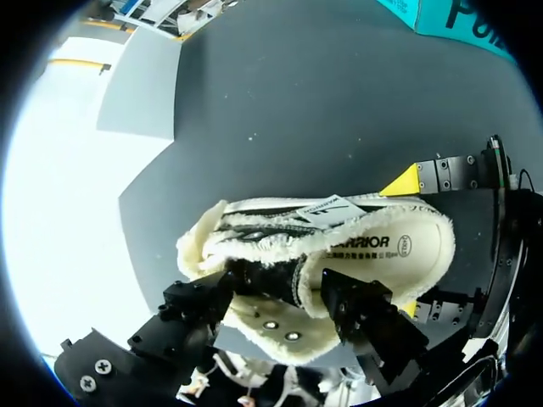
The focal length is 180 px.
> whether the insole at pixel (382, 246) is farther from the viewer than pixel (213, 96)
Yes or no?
No
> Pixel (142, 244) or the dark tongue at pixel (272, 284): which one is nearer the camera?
The dark tongue at pixel (272, 284)
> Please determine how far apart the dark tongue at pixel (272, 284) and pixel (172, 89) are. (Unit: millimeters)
Roughly 352 mm
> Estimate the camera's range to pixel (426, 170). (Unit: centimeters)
Roughly 8.0 cm
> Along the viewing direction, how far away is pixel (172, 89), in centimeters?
Roughly 23.6 cm
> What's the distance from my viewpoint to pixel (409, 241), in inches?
Roughly 4.2 in
